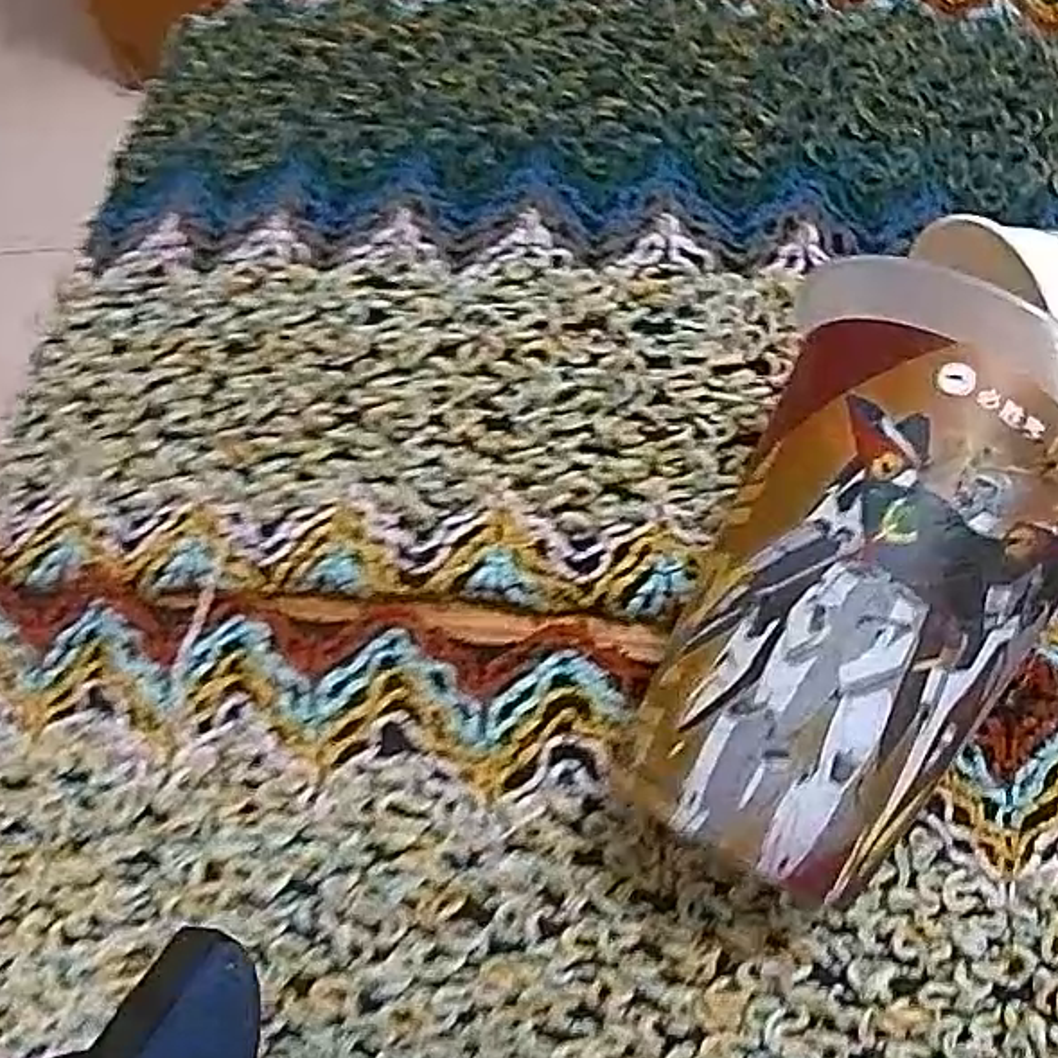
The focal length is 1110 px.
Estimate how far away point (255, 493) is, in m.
0.277
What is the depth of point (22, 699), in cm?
26.5
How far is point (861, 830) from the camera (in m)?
0.197
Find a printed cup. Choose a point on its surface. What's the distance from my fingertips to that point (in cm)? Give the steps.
Where the fingertips would meet: at (650, 928), depth ≈ 13.1 cm
Printed cup: at (952, 448), depth ≈ 19.3 cm
Ahead = object depth - fingertip depth = 19.3 - 13.1 = 6.2 cm
Right of the fingertips ≈ 5.4 cm
Down from the fingertips ≈ -6.9 cm
Total distance = sqrt(ahead^2 + right^2 + down^2) = sqrt(6.2^2 + 5.4^2 + (-6.9)^2) = 10.7 cm
